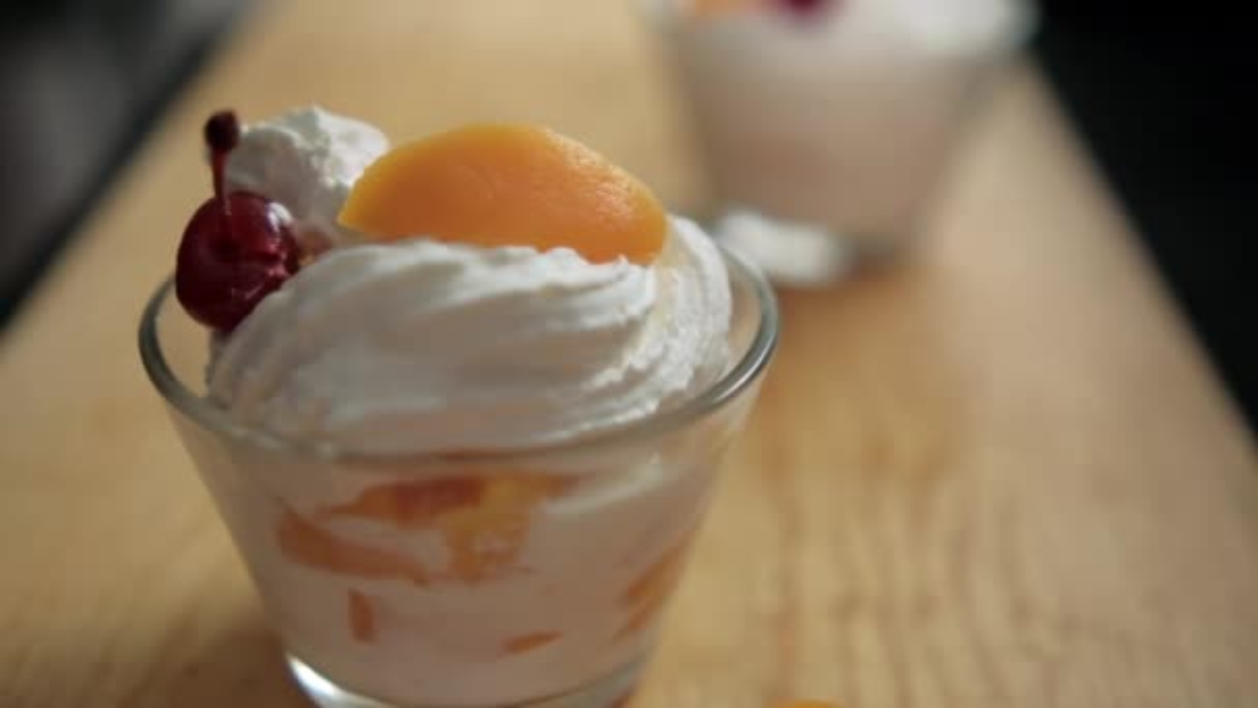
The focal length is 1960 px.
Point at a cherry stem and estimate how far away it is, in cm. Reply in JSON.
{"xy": [218, 156], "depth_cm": 30.2}
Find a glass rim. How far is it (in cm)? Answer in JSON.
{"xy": [574, 446], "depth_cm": 28.4}
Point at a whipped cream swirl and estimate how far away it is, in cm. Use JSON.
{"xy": [454, 326], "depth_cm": 28.7}
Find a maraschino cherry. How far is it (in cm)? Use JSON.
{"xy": [232, 243], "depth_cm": 29.9}
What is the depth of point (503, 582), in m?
0.30
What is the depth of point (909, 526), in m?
0.39
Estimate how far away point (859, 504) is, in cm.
39.6
